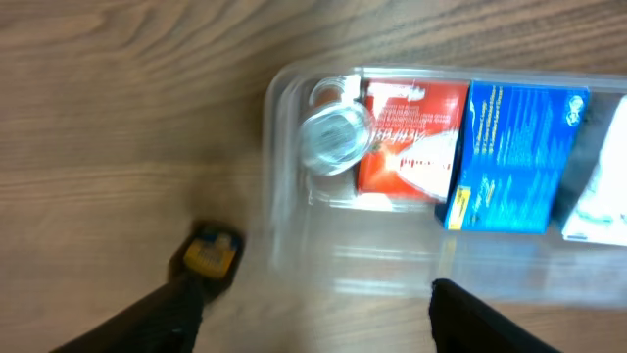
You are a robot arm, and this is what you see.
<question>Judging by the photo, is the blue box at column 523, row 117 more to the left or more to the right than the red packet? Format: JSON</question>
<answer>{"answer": "right"}</answer>
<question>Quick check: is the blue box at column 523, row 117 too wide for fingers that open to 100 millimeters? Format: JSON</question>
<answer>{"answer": false}</answer>
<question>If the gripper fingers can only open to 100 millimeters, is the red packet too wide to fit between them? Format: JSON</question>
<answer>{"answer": false}</answer>
